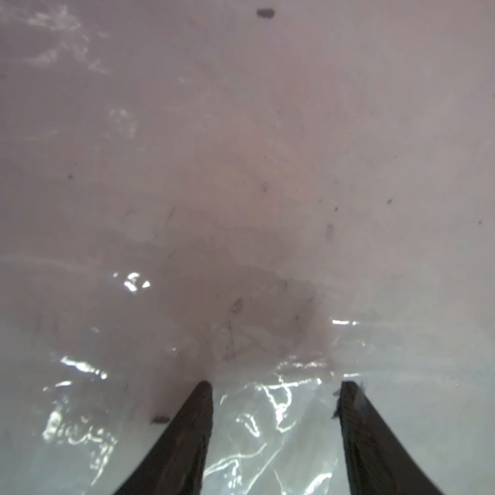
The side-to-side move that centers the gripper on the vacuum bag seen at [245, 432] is 1.0 cm left.
